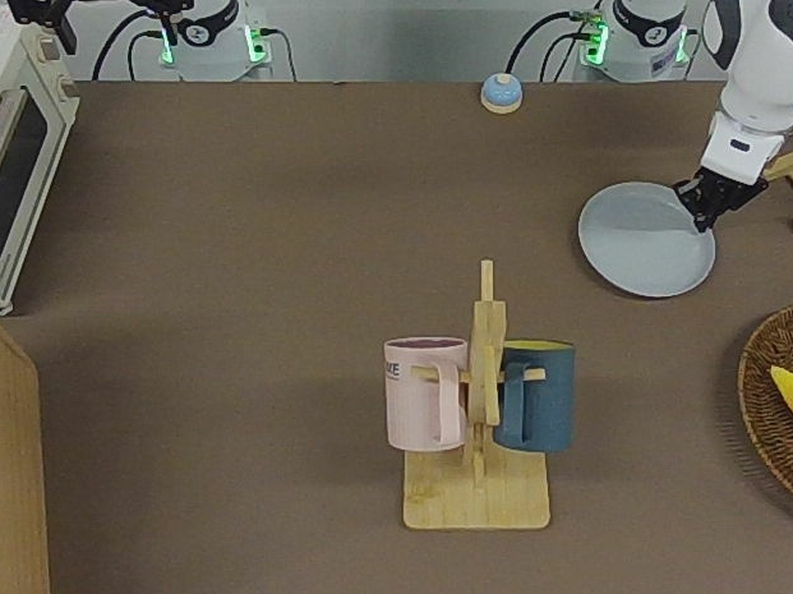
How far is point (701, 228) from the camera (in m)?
1.073
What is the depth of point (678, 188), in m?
1.009
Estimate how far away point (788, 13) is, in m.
0.804
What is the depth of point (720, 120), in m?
0.907
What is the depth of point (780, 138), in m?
0.890
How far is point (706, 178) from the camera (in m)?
0.981
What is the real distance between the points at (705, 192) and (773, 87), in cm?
19.8
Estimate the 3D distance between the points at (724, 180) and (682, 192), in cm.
5.8
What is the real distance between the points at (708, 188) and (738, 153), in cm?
11.6
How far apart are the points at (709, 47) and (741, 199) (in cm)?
22.9
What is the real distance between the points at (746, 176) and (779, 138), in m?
0.062
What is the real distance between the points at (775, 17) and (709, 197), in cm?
27.3
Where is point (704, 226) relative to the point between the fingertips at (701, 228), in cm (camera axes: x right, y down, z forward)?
-0.3, -0.2, -2.0
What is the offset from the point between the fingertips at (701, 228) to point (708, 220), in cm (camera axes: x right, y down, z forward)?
-0.3, -1.0, -3.3
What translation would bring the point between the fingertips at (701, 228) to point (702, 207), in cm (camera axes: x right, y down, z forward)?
-1.4, -2.7, -4.6
